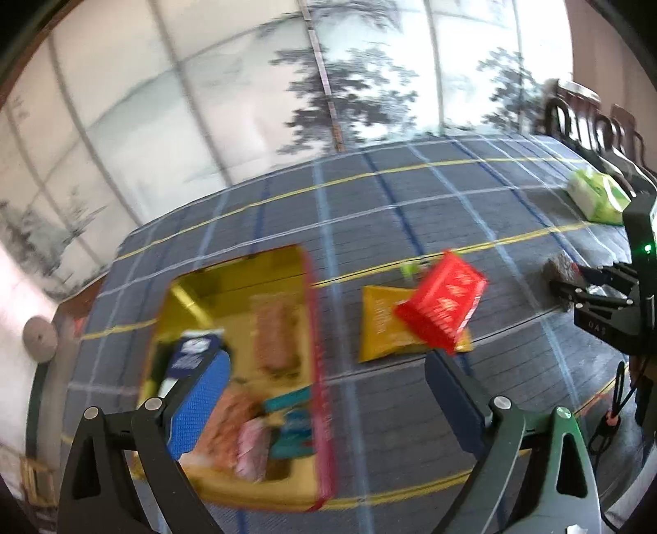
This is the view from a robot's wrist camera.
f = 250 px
Q: Need to know the nearer one: the spot at (x=385, y=257) or the spot at (x=335, y=190).
A: The spot at (x=385, y=257) sits closer.
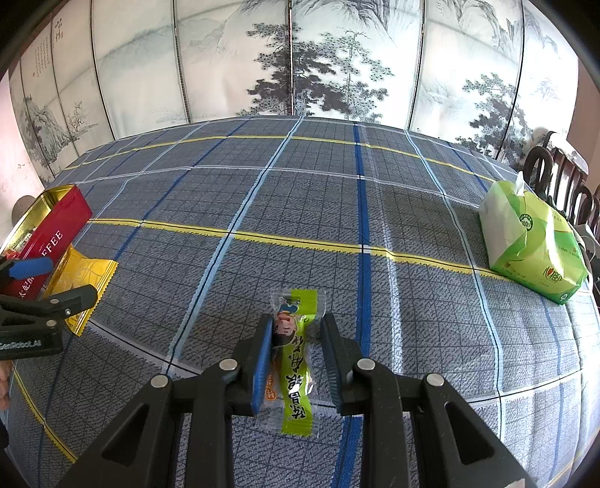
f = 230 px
Q: Need to know the nearer one: the spot at (x=151, y=264) or the spot at (x=323, y=122).
A: The spot at (x=151, y=264) sits closer.
